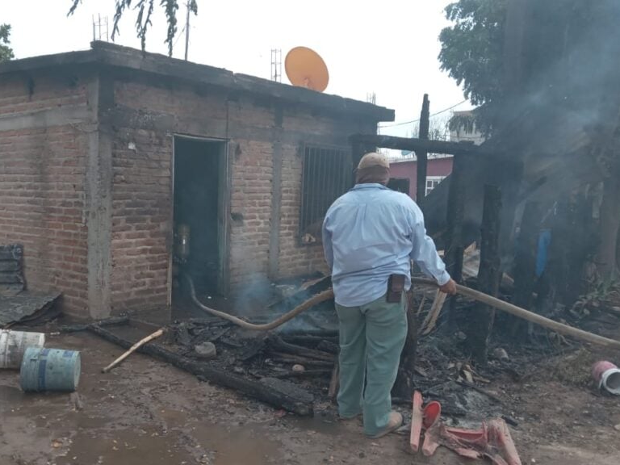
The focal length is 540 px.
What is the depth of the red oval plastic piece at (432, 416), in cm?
414.1
